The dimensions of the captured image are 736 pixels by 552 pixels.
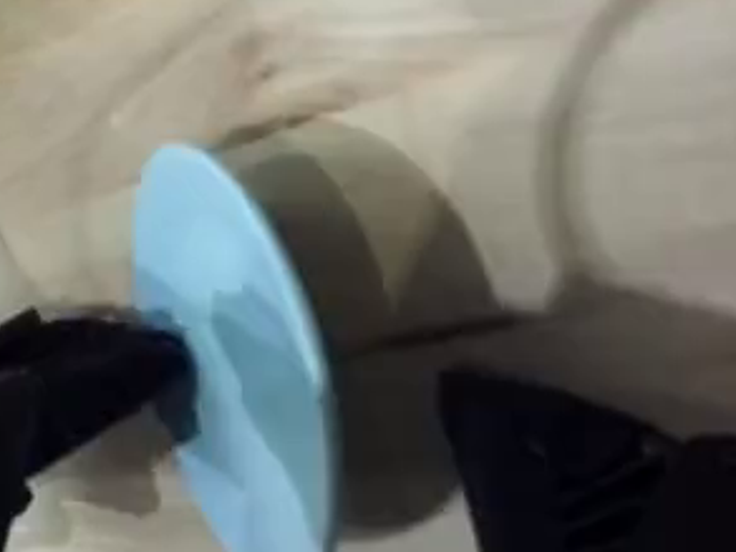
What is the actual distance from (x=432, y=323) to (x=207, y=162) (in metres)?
0.07

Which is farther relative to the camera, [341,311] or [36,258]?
[36,258]

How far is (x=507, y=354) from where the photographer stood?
0.22 m

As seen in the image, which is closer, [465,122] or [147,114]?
[465,122]

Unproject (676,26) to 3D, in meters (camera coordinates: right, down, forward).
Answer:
(0.057, -0.047, 0.187)

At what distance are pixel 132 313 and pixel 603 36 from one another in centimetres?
16.0

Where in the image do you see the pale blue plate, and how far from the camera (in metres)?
(235, 366), 0.234 metres

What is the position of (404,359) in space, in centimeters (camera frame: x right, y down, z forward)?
(0.9, 2.1, 23.2)

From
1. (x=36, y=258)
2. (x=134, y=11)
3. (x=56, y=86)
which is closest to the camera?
(x=134, y=11)

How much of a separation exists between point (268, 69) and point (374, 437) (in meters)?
0.10

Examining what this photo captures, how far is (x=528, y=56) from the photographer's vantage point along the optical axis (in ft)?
0.67

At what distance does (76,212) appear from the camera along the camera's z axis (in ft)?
0.95

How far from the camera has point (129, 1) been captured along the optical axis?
262 millimetres

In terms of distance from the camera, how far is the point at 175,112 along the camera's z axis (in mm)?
259

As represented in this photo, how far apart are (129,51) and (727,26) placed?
0.16 m

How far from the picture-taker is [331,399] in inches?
7.17

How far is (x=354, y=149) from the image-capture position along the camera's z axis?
0.753ft

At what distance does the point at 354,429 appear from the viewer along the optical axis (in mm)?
244
